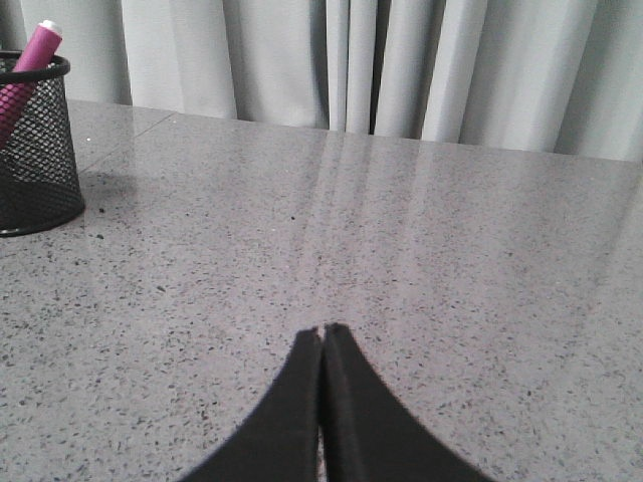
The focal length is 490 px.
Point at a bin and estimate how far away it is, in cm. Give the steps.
Pixel: (35, 151)
Endpoints: (42, 60), (42, 230)
Size in pixels = 230 − 60 = 170 px
True size ≈ 10.8 cm
Depth = focal length × true size ÷ size in pixels = 490 × 10.8 ÷ 170 = 31.1 cm
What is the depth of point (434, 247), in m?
0.346
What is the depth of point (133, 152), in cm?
46.8
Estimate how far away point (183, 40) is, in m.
0.566
